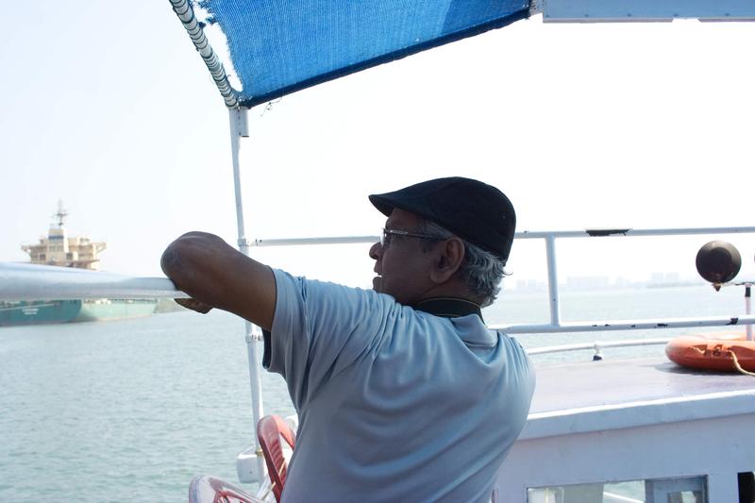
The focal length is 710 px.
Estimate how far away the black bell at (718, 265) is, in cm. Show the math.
Opposite edges: (702, 245), (734, 278)
Physical size ≈ 24.4 cm
Size in the image = √((734 − 702)² + (278 − 245)²) = 46 px
Distance = focal length × physical size ÷ size in the image = 710 × 24.4 ÷ 46 = 376.6 cm
